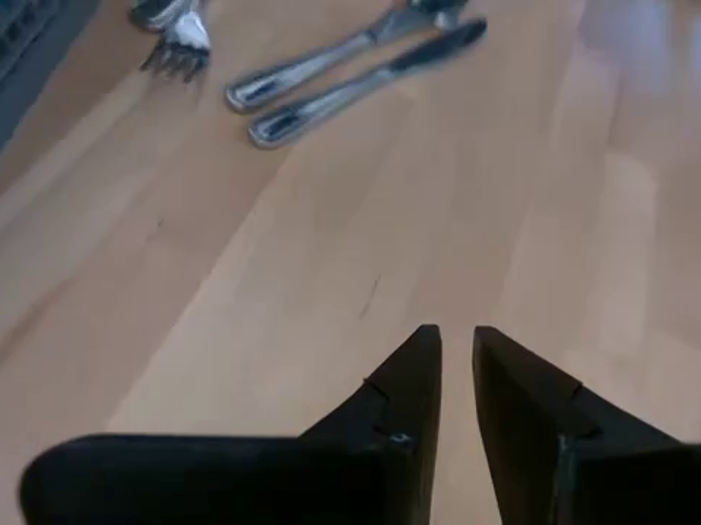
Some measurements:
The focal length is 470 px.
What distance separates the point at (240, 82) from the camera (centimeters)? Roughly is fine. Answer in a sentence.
In camera coordinates, the point at (240, 82) has a depth of 28 cm.
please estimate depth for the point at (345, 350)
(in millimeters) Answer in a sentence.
The point at (345, 350) has a depth from the camera of 228 mm.
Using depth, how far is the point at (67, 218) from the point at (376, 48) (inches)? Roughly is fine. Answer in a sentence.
The distance separating the point at (67, 218) and the point at (376, 48) is roughly 8 in.
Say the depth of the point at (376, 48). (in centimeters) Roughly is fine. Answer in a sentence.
From the viewpoint of this photo, the point at (376, 48) is 32 cm away.
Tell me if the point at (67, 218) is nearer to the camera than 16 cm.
No
